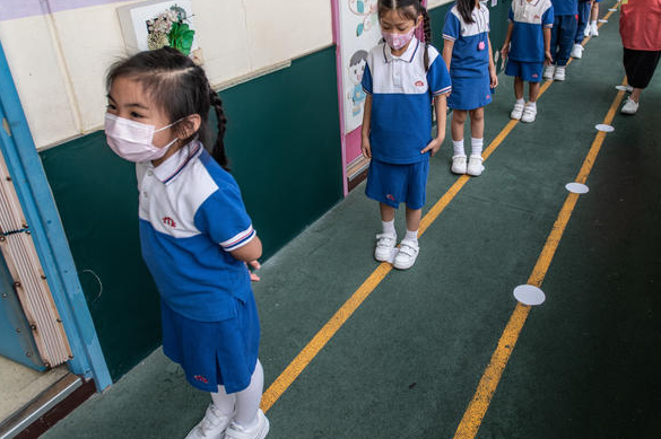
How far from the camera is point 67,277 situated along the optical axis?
7.33 ft

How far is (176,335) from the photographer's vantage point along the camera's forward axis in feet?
6.53

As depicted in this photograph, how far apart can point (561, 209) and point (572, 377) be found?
155 cm

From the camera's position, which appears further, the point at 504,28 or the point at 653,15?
the point at 504,28

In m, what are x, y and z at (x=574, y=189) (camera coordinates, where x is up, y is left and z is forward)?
(0.24, -1.90, 3.78)

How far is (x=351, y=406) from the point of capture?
7.67 feet

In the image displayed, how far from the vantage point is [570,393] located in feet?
7.41

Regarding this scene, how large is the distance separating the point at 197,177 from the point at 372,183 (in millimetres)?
1487

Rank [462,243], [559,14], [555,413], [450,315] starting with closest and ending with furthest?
1. [555,413]
2. [450,315]
3. [462,243]
4. [559,14]

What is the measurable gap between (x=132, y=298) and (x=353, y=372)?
1.05 metres

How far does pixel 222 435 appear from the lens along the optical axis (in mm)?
2257

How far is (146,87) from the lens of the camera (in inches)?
60.1

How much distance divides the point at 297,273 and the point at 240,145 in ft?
2.83

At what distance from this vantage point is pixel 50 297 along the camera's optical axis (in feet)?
7.47

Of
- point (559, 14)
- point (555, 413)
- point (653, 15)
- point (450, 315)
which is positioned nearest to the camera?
point (555, 413)

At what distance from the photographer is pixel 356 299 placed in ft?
9.64

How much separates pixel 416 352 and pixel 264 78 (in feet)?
5.33

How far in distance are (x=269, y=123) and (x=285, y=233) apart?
759 mm

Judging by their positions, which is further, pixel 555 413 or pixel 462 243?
pixel 462 243

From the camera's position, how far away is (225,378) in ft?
6.40

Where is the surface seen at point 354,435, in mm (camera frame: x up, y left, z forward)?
(-867, -114, 2219)

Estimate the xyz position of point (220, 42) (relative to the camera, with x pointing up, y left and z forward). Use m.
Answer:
(0.87, 0.52, 2.51)
